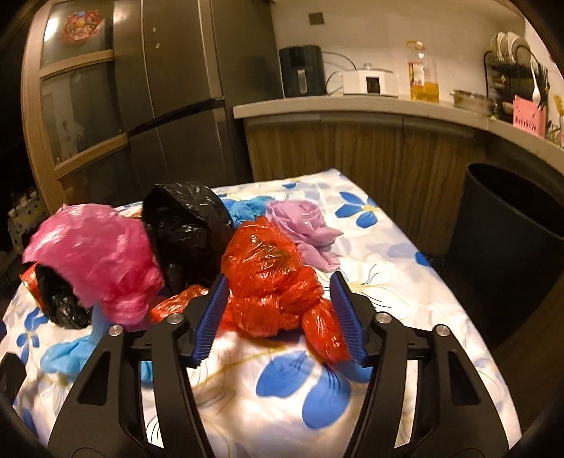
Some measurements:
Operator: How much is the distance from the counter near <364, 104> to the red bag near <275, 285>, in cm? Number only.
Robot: 69.3
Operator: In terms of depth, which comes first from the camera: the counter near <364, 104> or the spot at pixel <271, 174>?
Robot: counter near <364, 104>
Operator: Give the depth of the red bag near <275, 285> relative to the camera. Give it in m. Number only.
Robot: 0.116
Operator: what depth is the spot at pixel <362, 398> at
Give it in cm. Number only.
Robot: 9.0
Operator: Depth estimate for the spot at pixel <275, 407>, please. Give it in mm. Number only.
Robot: 94
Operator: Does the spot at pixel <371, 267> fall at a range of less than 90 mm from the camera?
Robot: No
